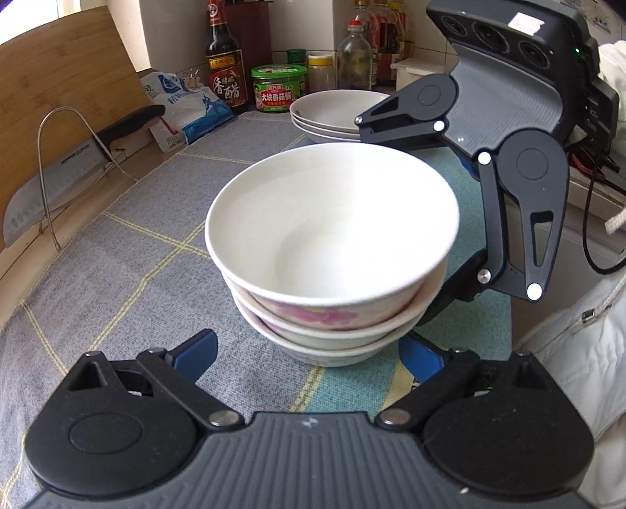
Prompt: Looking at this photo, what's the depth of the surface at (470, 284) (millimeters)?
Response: 131mm.

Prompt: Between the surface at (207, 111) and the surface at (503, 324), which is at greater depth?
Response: The surface at (207, 111).

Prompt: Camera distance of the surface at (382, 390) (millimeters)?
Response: 152mm.

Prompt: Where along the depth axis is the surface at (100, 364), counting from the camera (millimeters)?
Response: 75mm.

